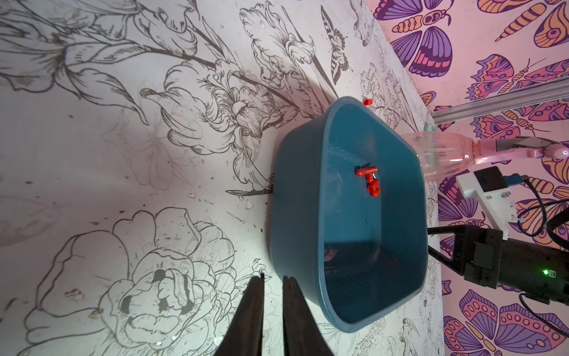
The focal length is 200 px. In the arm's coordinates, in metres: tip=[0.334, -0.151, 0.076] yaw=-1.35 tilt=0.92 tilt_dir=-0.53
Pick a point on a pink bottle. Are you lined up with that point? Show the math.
Pink bottle: pixel (437, 154)
Going straight down, the gripper lands at: (213, 260)
Error right in the image ≈ 0.334 m
Error up in the image ≈ 0.115 m
Image right, in the arm's axes = (cos(yaw), sin(yaw)) = (cos(-1.35), sin(-1.35)) = (0.219, -0.976)
Image up, in the arm's axes = (-sin(yaw), cos(yaw)) = (0.976, 0.219)
Move = error right × image right + error up × image up = 0.334 × (0.219, -0.976) + 0.115 × (0.976, 0.219) = (0.185, -0.301) m
Target = tip + move = (0.334, -0.151) + (0.185, -0.301) = (0.519, -0.452) m
Length of the move = √(0.185² + (-0.301)²) = 0.353 m
Lined up (within 0.02 m)? 0.353 ≥ 0.02, so no
